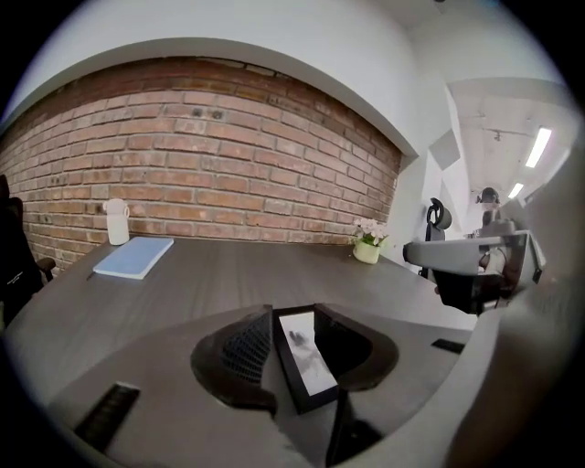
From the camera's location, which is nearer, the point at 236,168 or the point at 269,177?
the point at 236,168

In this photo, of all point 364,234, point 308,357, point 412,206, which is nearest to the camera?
point 308,357

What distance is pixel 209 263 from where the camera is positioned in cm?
31.9

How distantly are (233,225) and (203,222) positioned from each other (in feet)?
0.361

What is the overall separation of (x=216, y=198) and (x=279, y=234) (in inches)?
11.01

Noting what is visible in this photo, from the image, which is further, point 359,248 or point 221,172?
point 359,248

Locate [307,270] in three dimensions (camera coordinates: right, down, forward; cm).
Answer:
(4.2, 10.5, 39.6)

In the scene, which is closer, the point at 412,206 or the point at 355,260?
the point at 355,260

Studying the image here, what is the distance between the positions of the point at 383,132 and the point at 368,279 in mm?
762

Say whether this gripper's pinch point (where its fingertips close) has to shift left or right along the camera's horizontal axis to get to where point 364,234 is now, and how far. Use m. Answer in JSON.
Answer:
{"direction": "right", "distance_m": 0.281}

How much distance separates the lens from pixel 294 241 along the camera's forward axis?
613 mm

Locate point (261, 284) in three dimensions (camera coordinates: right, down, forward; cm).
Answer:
(-7.0, 11.2, 29.2)

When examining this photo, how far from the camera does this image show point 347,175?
62.1 centimetres

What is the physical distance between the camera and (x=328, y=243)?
0.694m

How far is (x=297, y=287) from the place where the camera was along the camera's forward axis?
309 millimetres

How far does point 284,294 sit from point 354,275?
25.4 centimetres

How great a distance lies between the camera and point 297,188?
0.546m

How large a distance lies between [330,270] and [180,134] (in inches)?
26.57

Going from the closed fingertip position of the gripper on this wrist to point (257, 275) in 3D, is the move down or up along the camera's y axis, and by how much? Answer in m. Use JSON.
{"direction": "down", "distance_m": 0.046}

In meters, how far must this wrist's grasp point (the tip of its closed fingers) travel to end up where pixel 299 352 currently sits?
0.118

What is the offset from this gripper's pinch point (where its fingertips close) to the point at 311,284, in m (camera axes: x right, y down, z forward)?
(0.036, 0.071, 0.218)

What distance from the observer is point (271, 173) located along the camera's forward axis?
1.595 ft

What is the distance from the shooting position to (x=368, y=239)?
1.707 ft

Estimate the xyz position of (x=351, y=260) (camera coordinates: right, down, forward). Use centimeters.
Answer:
(23.6, 10.8, 53.1)

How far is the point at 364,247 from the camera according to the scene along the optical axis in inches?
21.34

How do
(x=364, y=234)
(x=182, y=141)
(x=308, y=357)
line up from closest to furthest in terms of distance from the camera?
(x=308, y=357), (x=182, y=141), (x=364, y=234)

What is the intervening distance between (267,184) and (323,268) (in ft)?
1.179
